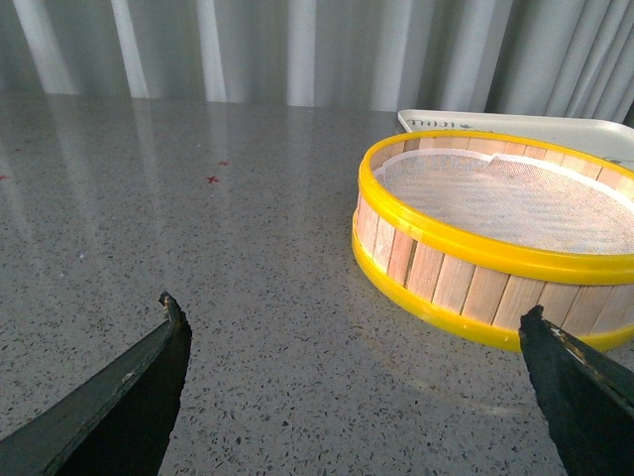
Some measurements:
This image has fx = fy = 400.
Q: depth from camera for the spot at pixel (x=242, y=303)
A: about 10.0 inches
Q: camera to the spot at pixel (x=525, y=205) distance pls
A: about 13.1 inches
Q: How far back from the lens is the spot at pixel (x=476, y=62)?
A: about 25.8 inches
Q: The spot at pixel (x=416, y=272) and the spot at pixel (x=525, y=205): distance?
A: about 6.2 inches
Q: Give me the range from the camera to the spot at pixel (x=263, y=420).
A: about 7.3 inches
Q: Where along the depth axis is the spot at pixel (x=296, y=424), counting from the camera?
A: about 7.3 inches
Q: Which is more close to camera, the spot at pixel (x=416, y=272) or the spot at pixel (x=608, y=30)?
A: the spot at pixel (x=416, y=272)
